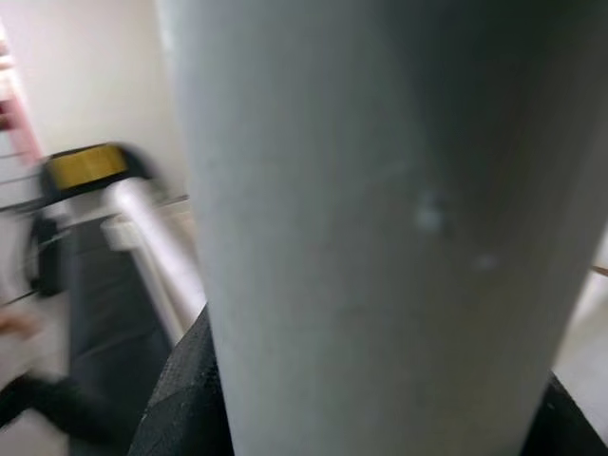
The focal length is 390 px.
Looking at the spot at pixel column 534, row 31 and the spot at pixel column 192, row 338, the one further back is the spot at pixel column 192, row 338.
In camera coordinates, the leg located at column 380, row 229 has a depth of 4.7 centimeters.
The spot at pixel column 443, row 97 appears at a camera distance of 4.1 centimeters.
